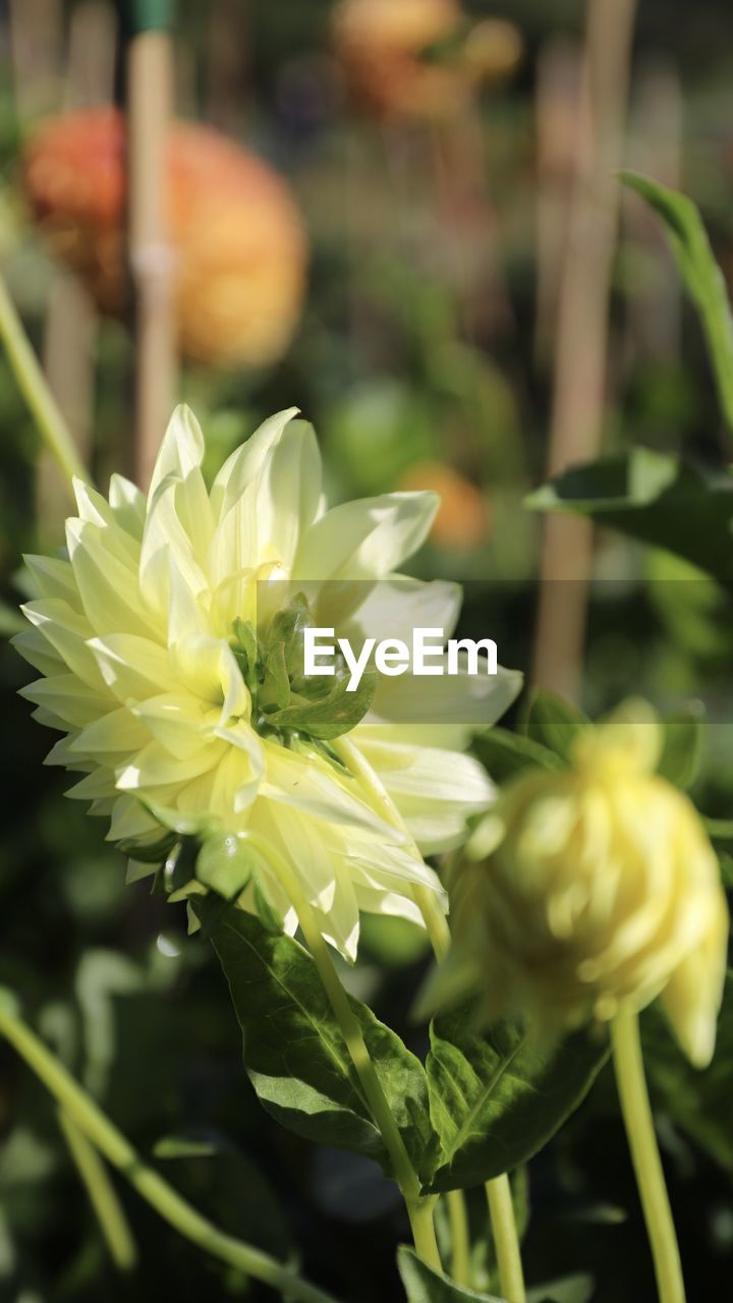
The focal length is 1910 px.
the thin stalk at (152, 240) grip opening - 1.3 cm
the thin stalk at (152, 240) distance to camera - 68.8 cm
the curved stem at (343, 1017) distance from lens - 41.2 cm
